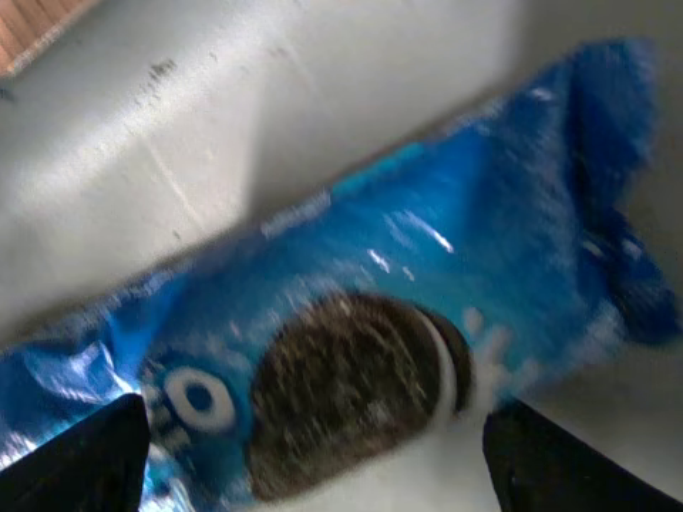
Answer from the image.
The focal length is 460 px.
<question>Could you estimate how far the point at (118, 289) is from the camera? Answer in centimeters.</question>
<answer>11.0 centimeters</answer>
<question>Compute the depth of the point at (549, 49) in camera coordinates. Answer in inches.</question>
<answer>3.8 inches</answer>
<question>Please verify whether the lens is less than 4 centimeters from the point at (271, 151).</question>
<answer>no</answer>
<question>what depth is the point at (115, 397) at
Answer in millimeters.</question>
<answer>87 millimeters</answer>
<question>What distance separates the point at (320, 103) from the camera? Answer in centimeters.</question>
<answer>10.0 centimeters</answer>
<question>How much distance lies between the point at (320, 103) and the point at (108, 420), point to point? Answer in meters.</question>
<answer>0.076 meters</answer>
